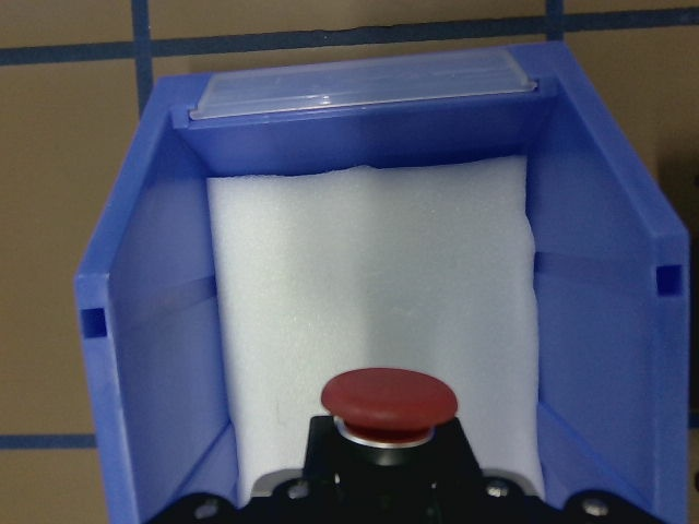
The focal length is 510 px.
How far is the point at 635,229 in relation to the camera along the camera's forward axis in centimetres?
17.2

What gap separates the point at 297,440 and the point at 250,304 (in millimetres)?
81

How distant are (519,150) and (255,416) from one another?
203mm

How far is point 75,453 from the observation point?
12.49 inches

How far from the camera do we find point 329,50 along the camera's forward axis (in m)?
0.29

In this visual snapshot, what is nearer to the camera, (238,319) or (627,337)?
(627,337)

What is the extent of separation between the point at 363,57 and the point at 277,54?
1.94 inches

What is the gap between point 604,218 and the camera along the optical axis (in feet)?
0.63

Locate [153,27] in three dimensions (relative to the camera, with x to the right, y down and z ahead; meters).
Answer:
(-0.115, -0.137, 0.293)

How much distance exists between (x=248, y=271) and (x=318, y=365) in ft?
0.21

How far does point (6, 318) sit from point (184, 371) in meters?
0.16

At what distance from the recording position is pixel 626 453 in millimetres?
190

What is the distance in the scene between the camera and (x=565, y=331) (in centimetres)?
24.0

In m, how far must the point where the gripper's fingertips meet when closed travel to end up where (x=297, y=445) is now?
0.14

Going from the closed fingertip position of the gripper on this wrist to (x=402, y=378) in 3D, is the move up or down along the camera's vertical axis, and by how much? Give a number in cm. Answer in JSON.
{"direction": "up", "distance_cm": 2.3}

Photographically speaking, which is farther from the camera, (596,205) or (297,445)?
(297,445)

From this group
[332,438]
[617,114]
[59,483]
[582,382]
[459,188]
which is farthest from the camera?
[59,483]

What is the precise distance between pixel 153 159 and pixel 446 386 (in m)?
0.15

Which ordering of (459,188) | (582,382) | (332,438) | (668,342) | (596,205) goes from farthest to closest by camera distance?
(459,188), (582,382), (596,205), (668,342), (332,438)

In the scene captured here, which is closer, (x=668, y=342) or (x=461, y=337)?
(x=668, y=342)

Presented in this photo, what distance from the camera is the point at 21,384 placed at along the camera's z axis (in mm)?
314

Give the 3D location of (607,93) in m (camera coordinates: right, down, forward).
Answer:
(0.146, -0.098, 0.290)

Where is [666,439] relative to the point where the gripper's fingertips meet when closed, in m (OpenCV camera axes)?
(0.092, 0.001, 0.008)

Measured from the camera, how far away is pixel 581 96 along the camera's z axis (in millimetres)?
213

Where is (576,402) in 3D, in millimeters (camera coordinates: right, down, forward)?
(103, 64, 234)

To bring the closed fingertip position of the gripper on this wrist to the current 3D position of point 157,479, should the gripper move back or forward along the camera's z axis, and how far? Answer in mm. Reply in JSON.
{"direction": "forward", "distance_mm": 38}

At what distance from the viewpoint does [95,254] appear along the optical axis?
0.587ft
